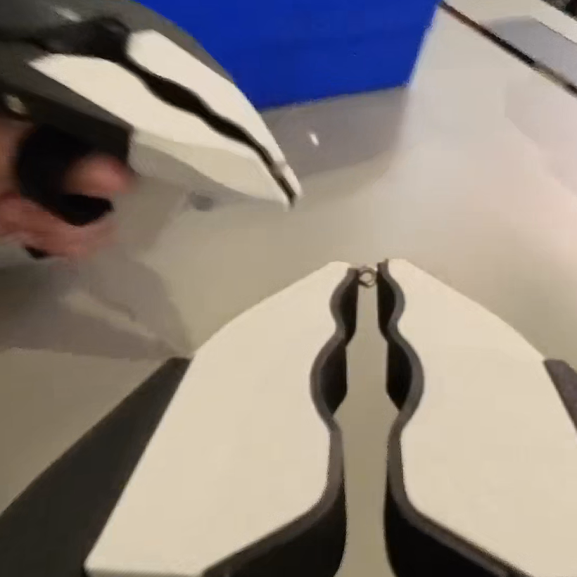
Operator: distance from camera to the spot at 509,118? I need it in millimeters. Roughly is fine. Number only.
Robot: 495
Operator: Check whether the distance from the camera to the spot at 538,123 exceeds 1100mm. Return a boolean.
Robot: False
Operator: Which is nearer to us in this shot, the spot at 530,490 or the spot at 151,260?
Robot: spot at 530,490
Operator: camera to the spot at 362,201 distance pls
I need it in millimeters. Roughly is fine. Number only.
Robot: 389
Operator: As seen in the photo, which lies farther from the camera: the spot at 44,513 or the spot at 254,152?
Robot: spot at 254,152
